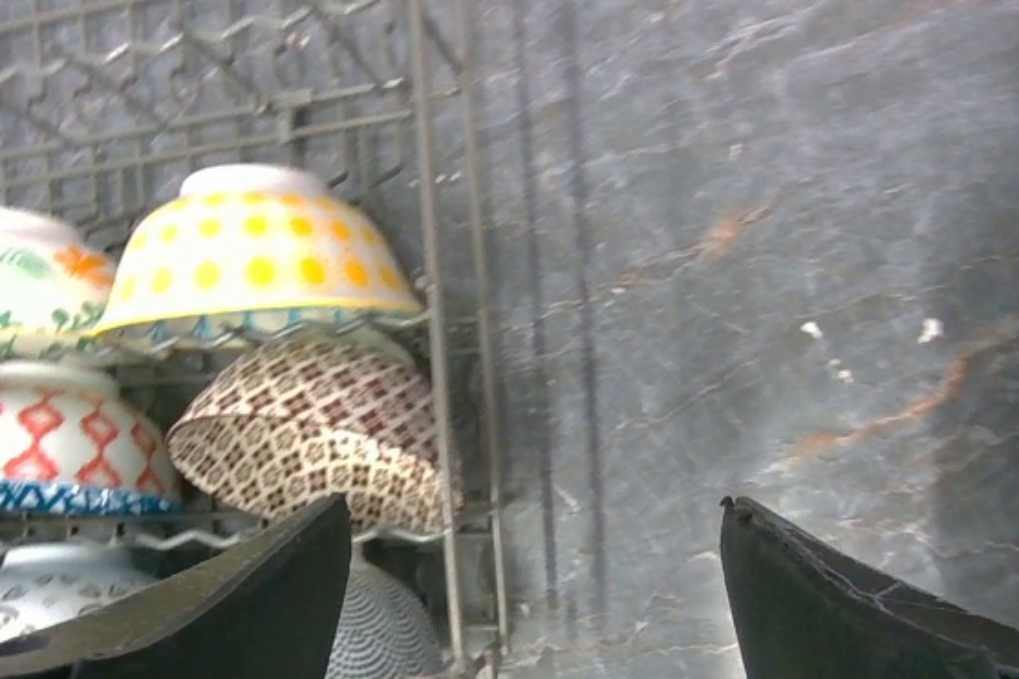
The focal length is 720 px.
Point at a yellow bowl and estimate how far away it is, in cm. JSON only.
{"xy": [255, 251], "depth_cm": 23.0}
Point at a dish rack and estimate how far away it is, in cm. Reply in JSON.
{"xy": [92, 101], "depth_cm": 37.9}
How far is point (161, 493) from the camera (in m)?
0.311
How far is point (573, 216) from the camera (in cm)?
32.7
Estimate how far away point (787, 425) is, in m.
0.307
